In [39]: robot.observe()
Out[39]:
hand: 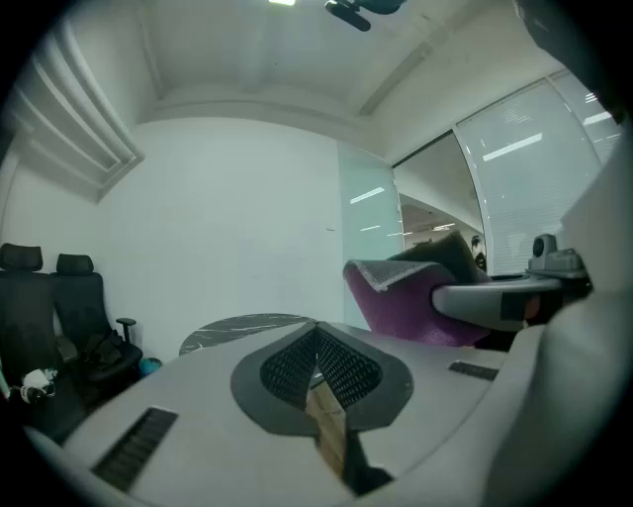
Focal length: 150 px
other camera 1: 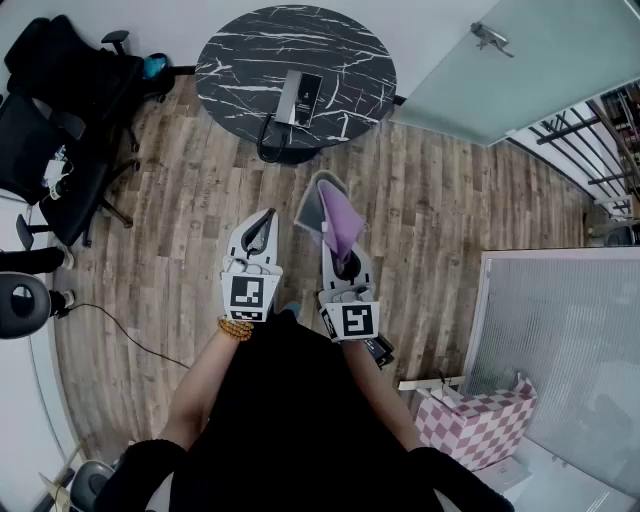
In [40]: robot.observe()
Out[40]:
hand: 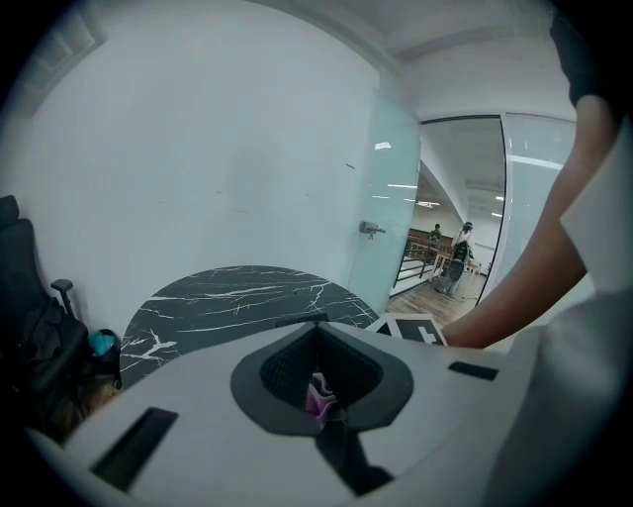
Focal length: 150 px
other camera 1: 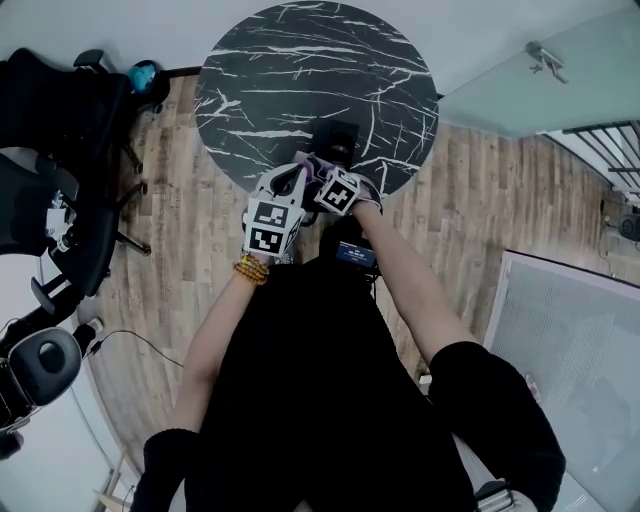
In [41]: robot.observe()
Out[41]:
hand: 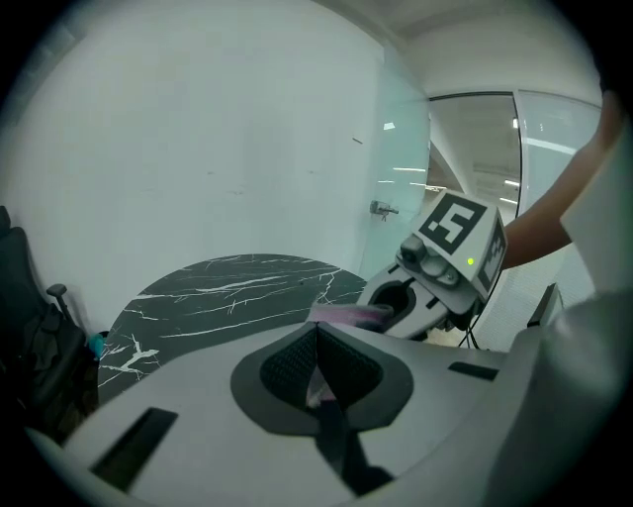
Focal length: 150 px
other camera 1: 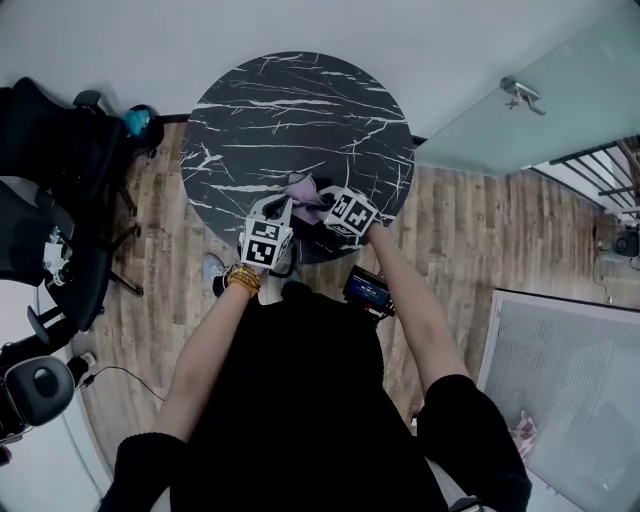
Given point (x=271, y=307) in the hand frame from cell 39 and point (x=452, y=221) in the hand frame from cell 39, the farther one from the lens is point (x=452, y=221) in the hand frame from cell 39.
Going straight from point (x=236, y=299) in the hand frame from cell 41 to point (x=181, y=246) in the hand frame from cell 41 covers 0.43 meters.
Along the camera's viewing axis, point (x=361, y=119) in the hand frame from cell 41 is 0.76 meters out.
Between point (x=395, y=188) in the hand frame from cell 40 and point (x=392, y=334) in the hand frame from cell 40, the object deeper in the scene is point (x=395, y=188) in the hand frame from cell 40.
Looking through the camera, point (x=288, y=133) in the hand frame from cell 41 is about 0.61 meters away.
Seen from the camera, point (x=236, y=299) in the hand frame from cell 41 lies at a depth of 0.37 meters.
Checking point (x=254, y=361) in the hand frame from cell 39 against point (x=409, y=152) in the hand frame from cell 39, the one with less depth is point (x=254, y=361) in the hand frame from cell 39.
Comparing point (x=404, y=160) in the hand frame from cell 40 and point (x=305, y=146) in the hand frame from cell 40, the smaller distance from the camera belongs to point (x=305, y=146) in the hand frame from cell 40.
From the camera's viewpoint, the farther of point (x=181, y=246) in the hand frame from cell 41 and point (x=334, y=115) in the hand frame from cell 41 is point (x=334, y=115) in the hand frame from cell 41.
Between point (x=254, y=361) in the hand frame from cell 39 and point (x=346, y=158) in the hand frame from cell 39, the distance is 1.83 meters.
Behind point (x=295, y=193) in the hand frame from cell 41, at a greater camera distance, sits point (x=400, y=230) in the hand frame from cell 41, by 0.51 meters.
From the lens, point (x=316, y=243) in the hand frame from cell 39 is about 1.32 meters away.
